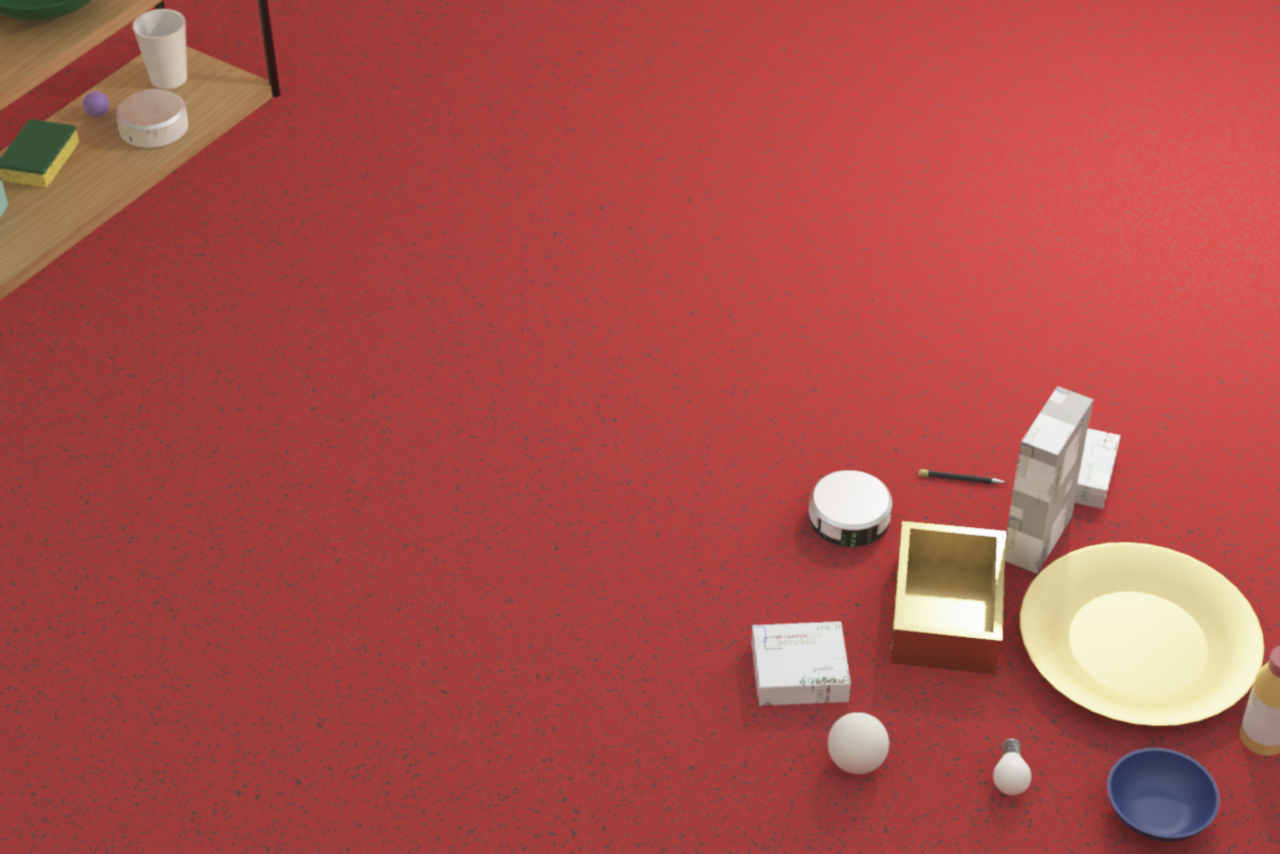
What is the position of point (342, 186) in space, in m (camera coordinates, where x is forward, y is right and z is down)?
(2.768, -0.365, -0.295)

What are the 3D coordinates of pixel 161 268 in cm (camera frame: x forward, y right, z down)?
(265.6, -56.3, -18.7)

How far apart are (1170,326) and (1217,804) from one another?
0.698 meters

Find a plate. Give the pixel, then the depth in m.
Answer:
(1141, 634), 2.237 m

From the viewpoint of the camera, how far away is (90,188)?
2.738m

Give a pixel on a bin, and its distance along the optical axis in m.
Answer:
(949, 598), 2.274 m

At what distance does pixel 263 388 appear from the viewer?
2506mm

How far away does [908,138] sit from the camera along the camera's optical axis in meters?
2.835

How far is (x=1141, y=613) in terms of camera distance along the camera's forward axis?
225.7cm

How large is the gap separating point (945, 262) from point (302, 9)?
3.204 ft

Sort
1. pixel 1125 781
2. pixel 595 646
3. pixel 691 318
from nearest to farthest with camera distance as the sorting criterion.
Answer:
pixel 1125 781, pixel 595 646, pixel 691 318

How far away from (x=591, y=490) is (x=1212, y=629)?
0.651m

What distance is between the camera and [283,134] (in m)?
2.845

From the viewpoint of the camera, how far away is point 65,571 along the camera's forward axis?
2.309m

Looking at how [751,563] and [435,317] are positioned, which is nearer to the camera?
[751,563]

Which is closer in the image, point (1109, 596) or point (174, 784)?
point (174, 784)

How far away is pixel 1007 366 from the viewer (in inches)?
99.53

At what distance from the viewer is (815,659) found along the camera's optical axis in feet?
7.165

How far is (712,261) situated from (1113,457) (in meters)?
0.549
